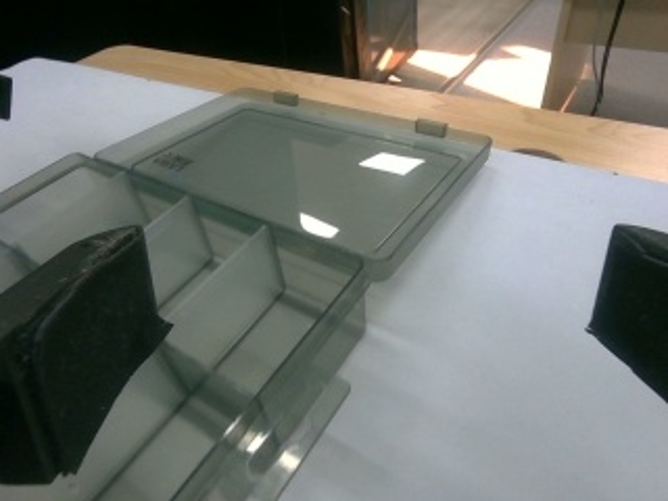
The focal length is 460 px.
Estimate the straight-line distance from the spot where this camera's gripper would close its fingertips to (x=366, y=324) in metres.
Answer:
0.09

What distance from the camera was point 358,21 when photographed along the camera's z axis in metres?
1.45

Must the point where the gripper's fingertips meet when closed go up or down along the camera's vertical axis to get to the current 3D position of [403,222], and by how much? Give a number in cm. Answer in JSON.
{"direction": "up", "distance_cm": 2.2}

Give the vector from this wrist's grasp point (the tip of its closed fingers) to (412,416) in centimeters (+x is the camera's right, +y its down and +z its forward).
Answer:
(1.9, 5.6, 5.8)

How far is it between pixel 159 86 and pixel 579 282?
38.8 centimetres

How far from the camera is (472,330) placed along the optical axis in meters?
0.20

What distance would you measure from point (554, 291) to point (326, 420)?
4.62 inches

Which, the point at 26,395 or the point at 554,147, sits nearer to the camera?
the point at 26,395

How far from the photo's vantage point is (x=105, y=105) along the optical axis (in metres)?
0.41

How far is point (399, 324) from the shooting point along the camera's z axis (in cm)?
20.2

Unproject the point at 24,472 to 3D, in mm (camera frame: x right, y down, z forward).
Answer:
(-42, 30, 62)

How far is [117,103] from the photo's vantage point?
1.328 feet

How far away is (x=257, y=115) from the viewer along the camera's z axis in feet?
1.17

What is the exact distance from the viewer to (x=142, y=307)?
0.09 m

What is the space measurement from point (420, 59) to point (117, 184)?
2.15 m

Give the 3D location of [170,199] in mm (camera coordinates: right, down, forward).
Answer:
(-81, -25, 227)

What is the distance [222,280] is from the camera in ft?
0.59

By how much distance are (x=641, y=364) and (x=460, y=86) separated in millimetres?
1986

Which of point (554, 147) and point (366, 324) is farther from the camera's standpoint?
point (554, 147)

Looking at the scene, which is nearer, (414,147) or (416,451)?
(416,451)

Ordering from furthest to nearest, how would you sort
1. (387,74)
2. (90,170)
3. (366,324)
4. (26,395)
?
(387,74)
(90,170)
(366,324)
(26,395)

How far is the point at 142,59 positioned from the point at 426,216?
463mm

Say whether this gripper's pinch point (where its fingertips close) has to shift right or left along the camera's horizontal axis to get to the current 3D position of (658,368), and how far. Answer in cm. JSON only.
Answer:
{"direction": "right", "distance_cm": 4.5}

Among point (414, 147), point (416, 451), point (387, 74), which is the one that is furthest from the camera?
point (387, 74)

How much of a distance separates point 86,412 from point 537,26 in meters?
2.72

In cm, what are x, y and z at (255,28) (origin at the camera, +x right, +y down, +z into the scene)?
(-21.2, -60.4, 123.1)

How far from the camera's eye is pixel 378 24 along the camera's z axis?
5.832 ft
